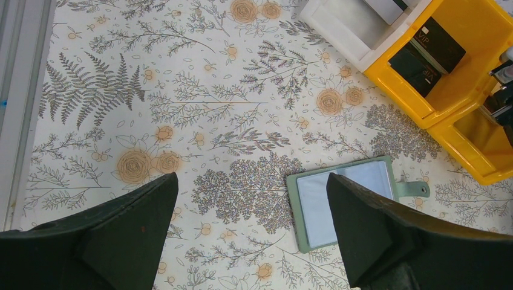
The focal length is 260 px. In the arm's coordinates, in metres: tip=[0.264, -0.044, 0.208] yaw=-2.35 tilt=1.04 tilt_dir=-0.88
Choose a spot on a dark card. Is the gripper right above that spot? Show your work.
Dark card: at (410, 64)
Spot straight below the gripper: (231, 184)
Error right in the image ≈ 0.273 m
Error up in the image ≈ 0.185 m
Image right, in the arm's axes = (cos(yaw), sin(yaw)) = (cos(-2.35), sin(-2.35)) = (-0.703, -0.711)
Image up, in the arm's axes = (-sin(yaw), cos(yaw)) = (0.711, -0.703)
Move = error right × image right + error up × image up = 0.273 × (-0.703, -0.711) + 0.185 × (0.711, -0.703) = (-0.060, -0.324) m
New position = tip + move = (0.264, -0.044) + (-0.060, -0.324) = (0.204, -0.368) m
Distance to move = √((-0.060)² + (-0.324)²) = 0.330 m
Lined up (within 0.02 m)? 0.330 ≥ 0.02, so no
